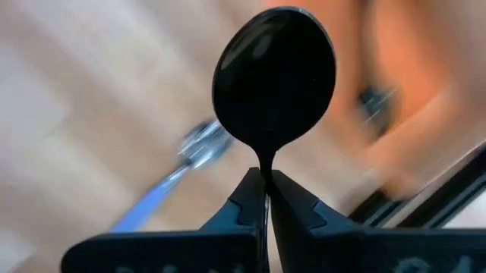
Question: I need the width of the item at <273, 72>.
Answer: The item at <273, 72>: about 43 mm.

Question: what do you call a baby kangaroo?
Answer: a joey

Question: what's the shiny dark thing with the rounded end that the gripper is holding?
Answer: it looks like a spoon, with a dark, glossy oval bowl and a thin handle.

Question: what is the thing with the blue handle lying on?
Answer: it's lying on a light wood-look surface.

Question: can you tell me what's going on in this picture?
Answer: a black gripper holds up a dark spoon over a blurry light wood surface, with a blue-handled utensil and something orange in the background.

